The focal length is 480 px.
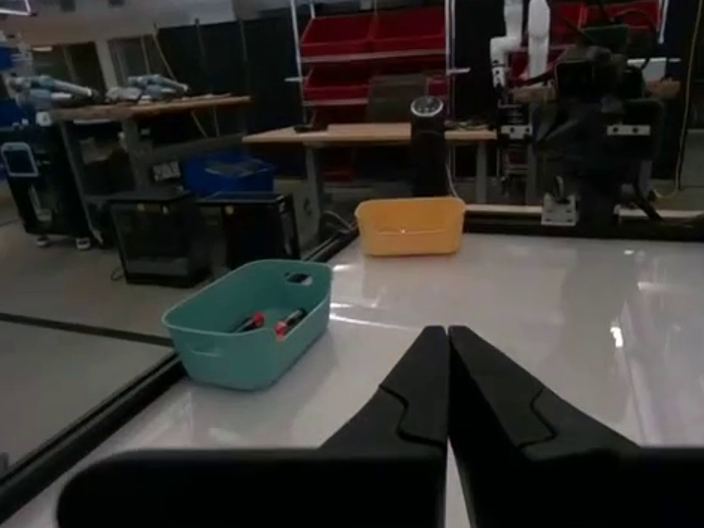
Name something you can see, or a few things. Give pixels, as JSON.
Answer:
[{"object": "dark battery", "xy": [293, 318]}]

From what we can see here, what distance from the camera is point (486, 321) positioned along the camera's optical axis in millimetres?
484

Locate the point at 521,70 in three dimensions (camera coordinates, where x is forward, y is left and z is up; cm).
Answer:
(269.2, -97.7, 111.4)

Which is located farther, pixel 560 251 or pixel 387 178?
pixel 387 178

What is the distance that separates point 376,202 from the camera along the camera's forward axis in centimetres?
74.9

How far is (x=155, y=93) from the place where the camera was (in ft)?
12.919

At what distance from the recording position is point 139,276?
315.2cm

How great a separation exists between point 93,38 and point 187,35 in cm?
87.0

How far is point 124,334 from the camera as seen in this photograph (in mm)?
2429

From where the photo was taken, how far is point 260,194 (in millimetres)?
2744

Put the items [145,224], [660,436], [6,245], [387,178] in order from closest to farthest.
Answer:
1. [660,436]
2. [145,224]
3. [387,178]
4. [6,245]

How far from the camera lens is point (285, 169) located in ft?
13.289

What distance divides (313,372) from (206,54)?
4.846 meters

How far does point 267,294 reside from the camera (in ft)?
1.736

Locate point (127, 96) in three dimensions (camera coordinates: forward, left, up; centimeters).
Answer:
(379.3, 166.9, 125.8)

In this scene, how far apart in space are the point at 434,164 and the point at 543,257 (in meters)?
1.212

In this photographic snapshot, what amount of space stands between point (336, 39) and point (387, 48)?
1.425ft

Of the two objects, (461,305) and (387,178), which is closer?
(461,305)
